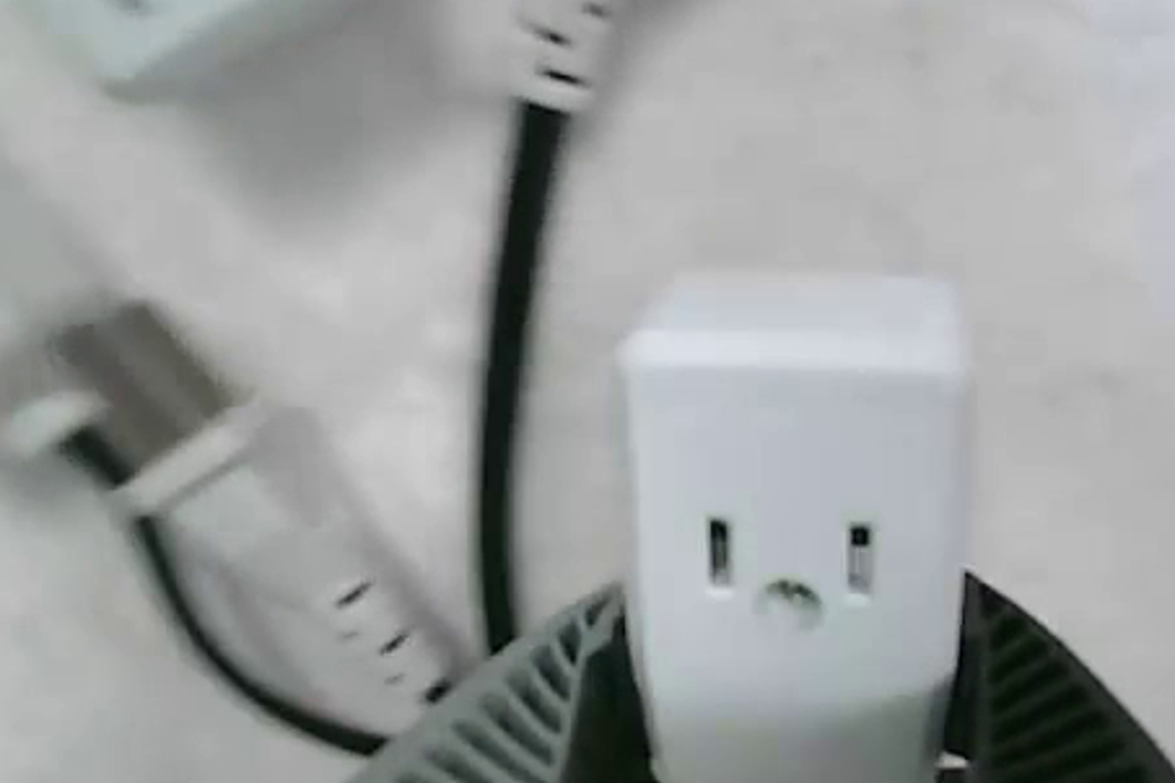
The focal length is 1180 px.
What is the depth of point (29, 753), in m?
0.155
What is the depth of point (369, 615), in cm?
14.3
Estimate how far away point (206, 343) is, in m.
0.126
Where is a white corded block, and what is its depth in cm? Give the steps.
Position in the image: (795, 405)
Opposite edges: (634, 562), (963, 562)
Size in the image = 963 - 634 = 329 px
Physical size ≈ 3.0 cm
Depth = focal length · physical size / size in the image = 1180 · 3.0 / 329 = 10.8 cm
